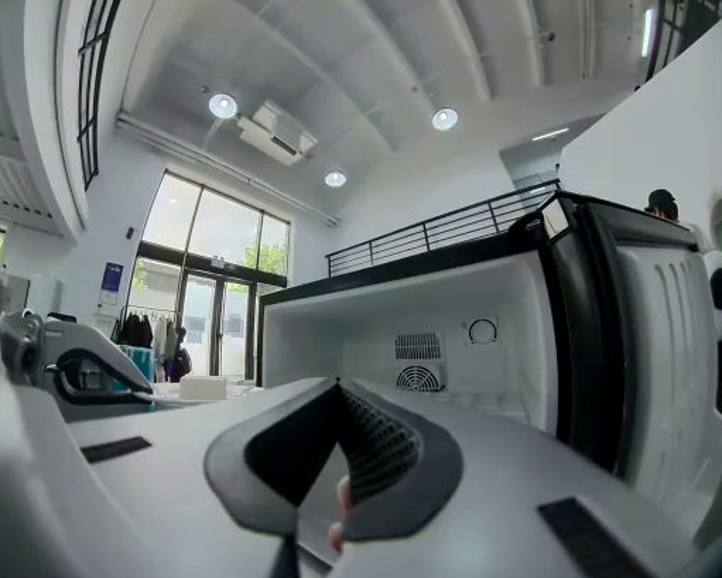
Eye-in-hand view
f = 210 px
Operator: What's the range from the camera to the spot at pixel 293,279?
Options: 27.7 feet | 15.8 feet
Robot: 15.8 feet
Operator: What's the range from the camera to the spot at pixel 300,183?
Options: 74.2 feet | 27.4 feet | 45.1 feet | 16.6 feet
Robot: 16.6 feet
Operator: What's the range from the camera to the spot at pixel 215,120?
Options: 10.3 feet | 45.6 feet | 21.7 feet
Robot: 10.3 feet
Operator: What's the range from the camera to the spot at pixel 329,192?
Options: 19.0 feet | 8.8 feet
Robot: 19.0 feet
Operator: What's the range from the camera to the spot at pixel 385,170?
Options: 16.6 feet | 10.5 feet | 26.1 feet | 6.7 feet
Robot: 16.6 feet
